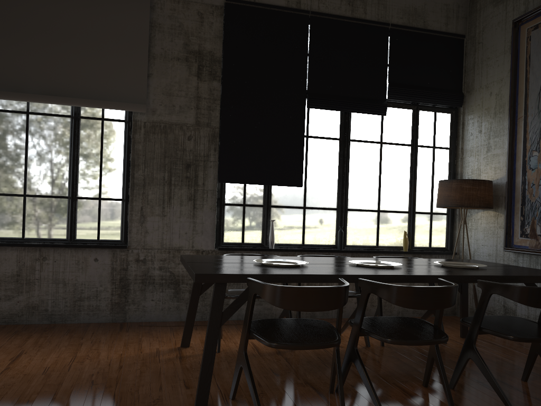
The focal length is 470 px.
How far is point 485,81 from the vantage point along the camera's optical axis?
6914 mm

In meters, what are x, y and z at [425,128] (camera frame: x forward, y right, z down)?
(7.30, 2.41, -1.39)

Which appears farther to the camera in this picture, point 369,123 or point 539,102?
point 369,123

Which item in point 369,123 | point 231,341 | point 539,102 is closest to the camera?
point 231,341

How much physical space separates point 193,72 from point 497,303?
5252 millimetres

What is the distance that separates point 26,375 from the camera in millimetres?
4052

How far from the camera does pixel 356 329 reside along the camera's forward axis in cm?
372

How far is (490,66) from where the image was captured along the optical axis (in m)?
6.84

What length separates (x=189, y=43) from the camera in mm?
6269

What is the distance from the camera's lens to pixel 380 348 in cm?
534

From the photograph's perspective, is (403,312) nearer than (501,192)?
No

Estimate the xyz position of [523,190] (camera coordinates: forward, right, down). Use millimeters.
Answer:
(6069, 3276, -357)

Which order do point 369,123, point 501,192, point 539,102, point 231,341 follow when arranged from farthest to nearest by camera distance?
point 369,123, point 501,192, point 539,102, point 231,341

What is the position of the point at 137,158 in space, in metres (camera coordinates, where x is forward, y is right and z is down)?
(6.12, -1.74, -0.78)

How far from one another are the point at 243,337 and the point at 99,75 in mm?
4135

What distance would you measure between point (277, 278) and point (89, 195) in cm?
347

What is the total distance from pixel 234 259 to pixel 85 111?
3.01 meters

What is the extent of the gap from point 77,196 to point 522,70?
6028 mm

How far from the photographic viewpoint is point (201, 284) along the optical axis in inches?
198

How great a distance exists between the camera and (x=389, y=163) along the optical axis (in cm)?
715

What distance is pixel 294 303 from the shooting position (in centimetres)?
316

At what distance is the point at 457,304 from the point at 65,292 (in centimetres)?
573

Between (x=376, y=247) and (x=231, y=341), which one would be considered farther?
(x=376, y=247)
